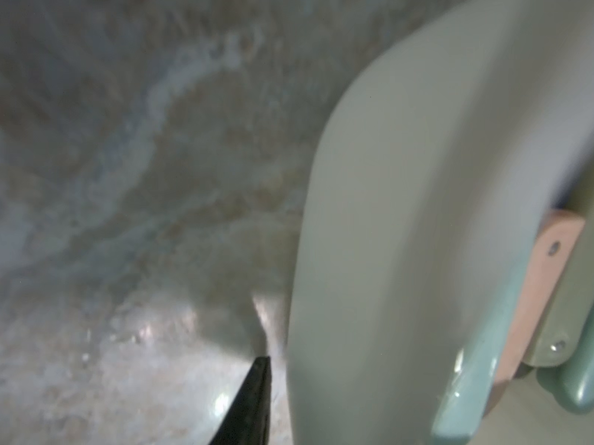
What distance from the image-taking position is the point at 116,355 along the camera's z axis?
0.279 ft

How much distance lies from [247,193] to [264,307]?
4.1 cm

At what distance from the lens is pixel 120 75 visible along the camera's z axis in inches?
2.38

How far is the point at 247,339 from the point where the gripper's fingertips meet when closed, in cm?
2.3

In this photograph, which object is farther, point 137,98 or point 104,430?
point 104,430

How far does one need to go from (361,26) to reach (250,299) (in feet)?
0.282

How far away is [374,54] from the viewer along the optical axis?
0.237 feet

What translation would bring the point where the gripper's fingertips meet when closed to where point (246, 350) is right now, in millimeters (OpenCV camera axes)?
(-22, -5, 3)

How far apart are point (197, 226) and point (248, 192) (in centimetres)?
1.8

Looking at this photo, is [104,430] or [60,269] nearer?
[60,269]

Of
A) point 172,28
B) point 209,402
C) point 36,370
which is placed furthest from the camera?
point 209,402

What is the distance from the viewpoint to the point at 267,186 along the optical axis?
0.254 ft

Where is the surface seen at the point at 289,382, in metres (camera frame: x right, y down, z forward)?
(-0.003, 0.063, 0.104)

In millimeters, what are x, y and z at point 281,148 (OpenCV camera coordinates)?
(-4, -21, 75)

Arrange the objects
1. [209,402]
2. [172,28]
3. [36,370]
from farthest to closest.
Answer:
[209,402] → [36,370] → [172,28]

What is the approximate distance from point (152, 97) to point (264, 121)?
0.028 m

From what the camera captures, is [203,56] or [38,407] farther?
[38,407]

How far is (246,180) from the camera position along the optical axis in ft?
0.247

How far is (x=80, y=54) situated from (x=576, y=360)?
0.704 feet

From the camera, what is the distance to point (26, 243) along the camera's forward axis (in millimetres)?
68

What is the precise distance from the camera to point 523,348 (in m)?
0.111

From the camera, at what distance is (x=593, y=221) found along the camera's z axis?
9.2 cm

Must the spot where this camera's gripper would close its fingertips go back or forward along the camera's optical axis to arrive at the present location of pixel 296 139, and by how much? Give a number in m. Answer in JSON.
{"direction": "back", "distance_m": 0.020}

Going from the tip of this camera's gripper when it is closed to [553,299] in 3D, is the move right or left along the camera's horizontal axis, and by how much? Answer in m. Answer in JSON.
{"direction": "right", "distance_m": 0.106}

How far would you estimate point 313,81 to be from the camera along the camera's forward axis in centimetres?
7.0

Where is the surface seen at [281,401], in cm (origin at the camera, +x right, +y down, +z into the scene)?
(-0.7, 7.6, 11.2)

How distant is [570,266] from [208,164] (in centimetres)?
14.1
